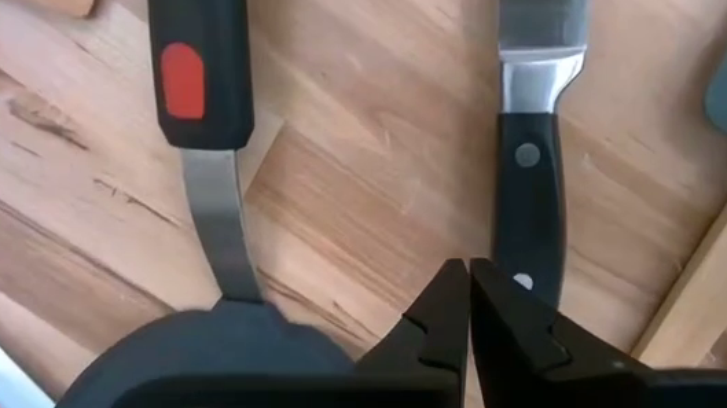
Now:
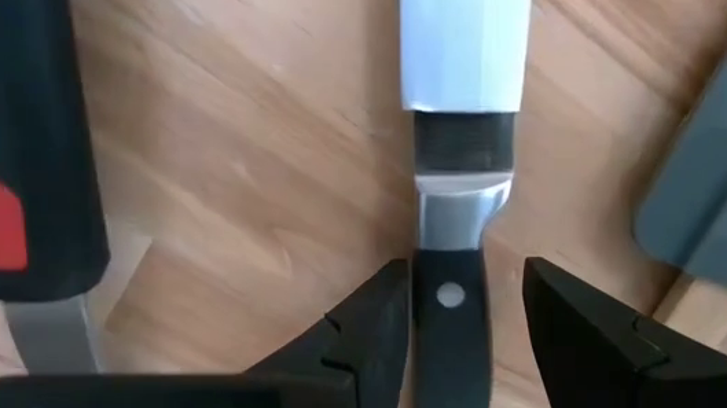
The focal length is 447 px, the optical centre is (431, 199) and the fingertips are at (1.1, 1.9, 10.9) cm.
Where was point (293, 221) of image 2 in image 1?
[394, 105]
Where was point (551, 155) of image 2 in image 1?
[627, 40]
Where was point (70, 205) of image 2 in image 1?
[232, 73]
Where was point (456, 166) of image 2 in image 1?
[536, 42]
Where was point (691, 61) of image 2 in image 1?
out of view
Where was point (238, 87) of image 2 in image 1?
out of view
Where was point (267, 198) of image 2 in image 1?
[374, 84]
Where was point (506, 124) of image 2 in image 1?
[579, 1]
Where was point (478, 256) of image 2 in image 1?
[553, 120]
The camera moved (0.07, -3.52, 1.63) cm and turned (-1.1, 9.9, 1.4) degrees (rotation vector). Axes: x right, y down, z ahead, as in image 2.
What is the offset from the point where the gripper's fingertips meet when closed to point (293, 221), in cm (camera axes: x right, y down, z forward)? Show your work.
Same point in image 1: (394, 105)
Lens distortion: small
With the camera's turn undone = (394, 105) rotated by (1.1, -9.9, -1.4) degrees = (311, 95)
Parallax in y = 95 - 221 = -126 px
Pixels from centre = 95 - 199 = -104 px
Depth = (focal length * move down - pixels from centre * move ahead) / parallax = (447 * (-3.52) - (-104) * 1.63) / (-126) = (-1573.44 - (-169.52)) / (-126) = -1403.92 / (-126) = 11.1 cm
Right of the camera = (x - centre x) * depth / focal length = (293 - 431) * 11.1 / 447 = -3.4 cm
Down from the camera = (y - centre y) * depth / focal length = (221 - 199) * 11.1 / 447 = 0.5 cm
Offset = (right, down, depth) - fingertips = (-3.4, 0.5, 11.1) - (1.1, 1.9, 10.9) = (-4.5, -1.4, 0.2) cm
Would closing now pinch that exact spot? maybe
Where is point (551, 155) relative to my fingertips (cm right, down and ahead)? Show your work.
Same point in image 1: (627, 40)
Lens distortion: small
With the camera's turn undone = (627, 40) rotated by (1.1, -9.9, -1.4) degrees = (538, 36)
Parallax in y = 36 - 155 = -119 px
Pixels from centre = 36 - 199 = -163 px
Depth = (focal length * move down - pixels from centre * move ahead) / parallax = (447 * (-3.52) - (-163) * 1.63) / (-119) = (-1573.44 - (-265.69)) / (-119) = -1307.75 / (-119) = 11.0 cm
Right of the camera = (x - centre x) * depth / focal length = (551 - 431) * 11.0 / 447 = 3.0 cm
Down from the camera = (y - centre y) * depth / focal length = (155 - 199) * 11.0 / 447 = -1.1 cm
Offset = (right, down, depth) - fingertips = (3.0, -1.1, 11.0) - (1.1, 1.9, 10.9) = (1.9, -3.0, 0.1) cm
Would closing now pinch that exact spot? no
